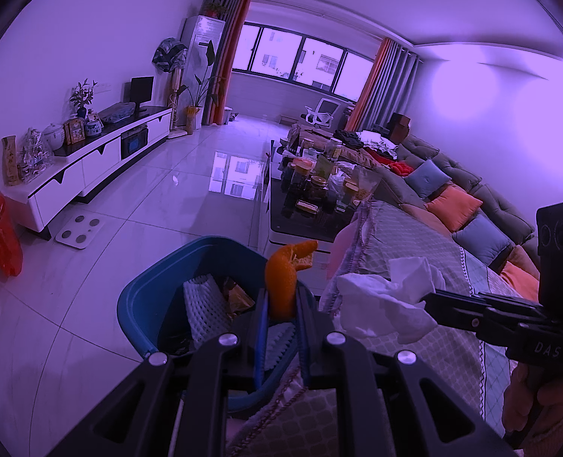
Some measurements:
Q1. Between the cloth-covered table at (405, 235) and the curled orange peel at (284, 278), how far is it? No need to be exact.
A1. approx. 32 centimeters

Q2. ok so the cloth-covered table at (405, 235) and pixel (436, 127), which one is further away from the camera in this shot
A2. pixel (436, 127)

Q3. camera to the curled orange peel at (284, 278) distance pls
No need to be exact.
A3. approx. 12 centimeters

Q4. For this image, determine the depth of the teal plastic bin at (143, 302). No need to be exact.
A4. approx. 24 centimeters

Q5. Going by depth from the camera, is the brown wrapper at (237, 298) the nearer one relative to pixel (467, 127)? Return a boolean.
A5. true

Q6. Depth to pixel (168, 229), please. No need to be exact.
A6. approx. 125 centimeters

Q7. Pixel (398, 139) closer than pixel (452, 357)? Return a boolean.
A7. false

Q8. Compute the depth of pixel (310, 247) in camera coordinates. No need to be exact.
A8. approx. 15 centimeters

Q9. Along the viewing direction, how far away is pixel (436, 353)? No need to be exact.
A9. approx. 17 centimeters

